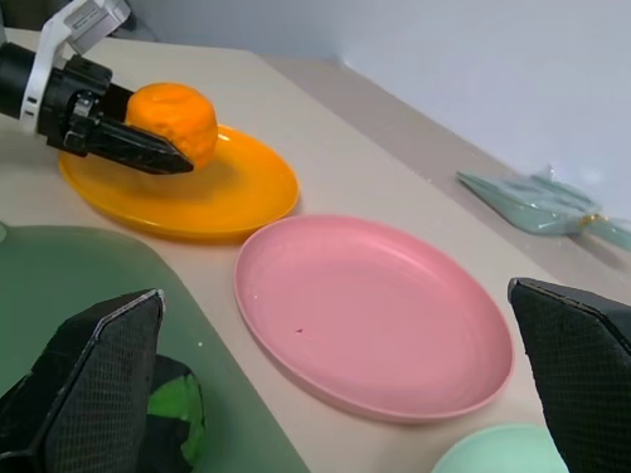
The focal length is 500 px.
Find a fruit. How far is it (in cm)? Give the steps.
Position in the image: (171, 111)
Edge pixels: (137, 91), (216, 141)
Span in the image = sqrt((216 - 137)^2 + (141 - 91)^2) = 93 px
True span ≈ 6.6 cm
Depth = focal length * true span / span in the image = 500 * 6.6 / 93 = 35.5 cm
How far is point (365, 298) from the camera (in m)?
0.365
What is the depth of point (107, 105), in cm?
36.9
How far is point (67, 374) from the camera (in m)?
0.065
